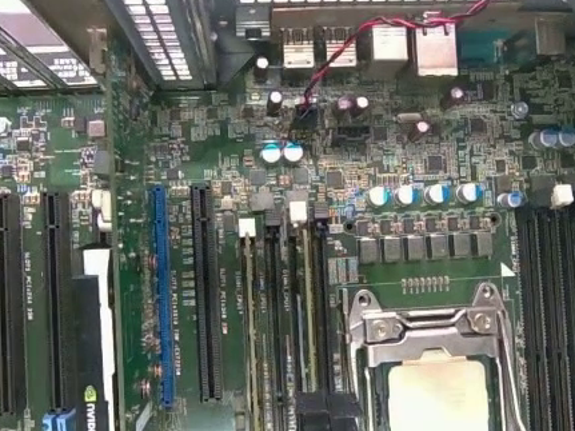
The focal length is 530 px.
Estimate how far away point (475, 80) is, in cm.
24.1
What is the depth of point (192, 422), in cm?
22.3
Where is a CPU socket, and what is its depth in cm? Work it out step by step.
Location: (442, 394)
Endpoints: (351, 385), (515, 376)
Apparent size = √((515 − 351)² + (385 − 376)²) = 164 px
Real size ≈ 7.2 cm
Distance from the camera = focal length × real size ÷ apparent size = 530 × 7.2 ÷ 164 = 23.3 cm
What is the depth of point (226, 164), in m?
0.230
